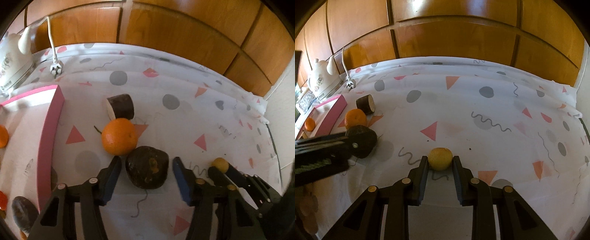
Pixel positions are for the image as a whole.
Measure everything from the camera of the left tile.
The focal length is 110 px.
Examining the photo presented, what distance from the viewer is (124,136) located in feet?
0.35

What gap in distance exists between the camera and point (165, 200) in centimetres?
11.0

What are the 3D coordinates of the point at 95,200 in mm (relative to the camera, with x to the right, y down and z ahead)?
(-34, 47, 59)

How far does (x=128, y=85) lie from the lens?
0.18 metres

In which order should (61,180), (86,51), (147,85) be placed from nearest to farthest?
(61,180)
(147,85)
(86,51)

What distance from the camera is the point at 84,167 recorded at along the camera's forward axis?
0.350 ft

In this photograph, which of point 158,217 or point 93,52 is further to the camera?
point 93,52

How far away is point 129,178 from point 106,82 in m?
0.15

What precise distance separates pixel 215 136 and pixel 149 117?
128 millimetres

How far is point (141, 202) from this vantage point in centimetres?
10.3

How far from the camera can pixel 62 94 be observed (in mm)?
133

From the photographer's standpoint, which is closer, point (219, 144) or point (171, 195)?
point (171, 195)

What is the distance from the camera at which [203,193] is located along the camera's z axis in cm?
6.1

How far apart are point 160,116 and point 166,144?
46mm

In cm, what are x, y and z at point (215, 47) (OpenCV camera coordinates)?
(22.0, -25.5, 23.9)

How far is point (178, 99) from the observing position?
197 mm

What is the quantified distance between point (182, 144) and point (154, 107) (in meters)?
0.07
